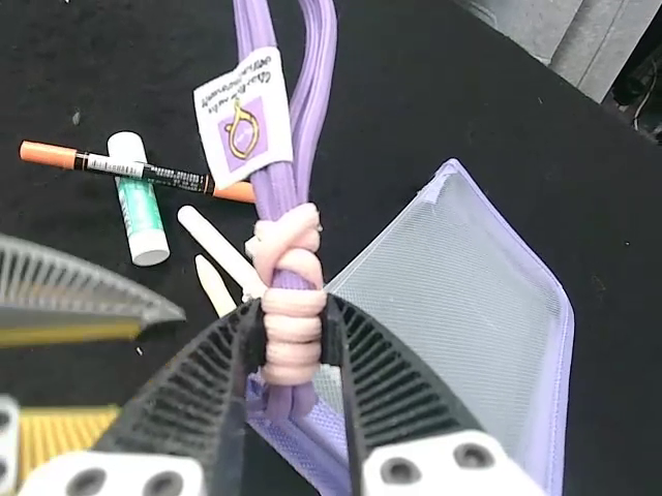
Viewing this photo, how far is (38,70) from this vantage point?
33.0cm

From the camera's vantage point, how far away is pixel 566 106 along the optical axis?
402mm

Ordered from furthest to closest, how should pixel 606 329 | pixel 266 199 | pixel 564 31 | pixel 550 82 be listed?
1. pixel 564 31
2. pixel 550 82
3. pixel 606 329
4. pixel 266 199

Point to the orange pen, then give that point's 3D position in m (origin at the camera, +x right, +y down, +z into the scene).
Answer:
(144, 172), at (-0.106, -0.042, 0.273)

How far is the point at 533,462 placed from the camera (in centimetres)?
26.2

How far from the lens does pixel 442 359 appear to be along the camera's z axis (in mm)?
276

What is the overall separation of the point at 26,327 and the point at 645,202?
0.41m

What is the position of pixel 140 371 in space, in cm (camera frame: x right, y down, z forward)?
(-9.9, 6.8, 25.1)

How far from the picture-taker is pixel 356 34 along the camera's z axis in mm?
402

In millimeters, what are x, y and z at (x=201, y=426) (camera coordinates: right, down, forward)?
(-22, 33, 84)

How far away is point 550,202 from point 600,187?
0.05 m

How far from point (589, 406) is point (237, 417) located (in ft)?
0.88

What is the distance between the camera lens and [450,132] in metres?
0.37

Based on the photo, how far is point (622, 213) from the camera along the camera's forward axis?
1.176 feet

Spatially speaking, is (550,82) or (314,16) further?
(550,82)

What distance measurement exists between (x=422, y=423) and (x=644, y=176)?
0.39 meters

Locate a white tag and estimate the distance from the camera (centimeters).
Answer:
[246,118], 12.4 centimeters

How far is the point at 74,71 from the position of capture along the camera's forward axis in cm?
33.4

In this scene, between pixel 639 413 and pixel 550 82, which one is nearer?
pixel 639 413

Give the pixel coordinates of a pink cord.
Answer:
(290,288)

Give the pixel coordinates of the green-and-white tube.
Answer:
(136,202)
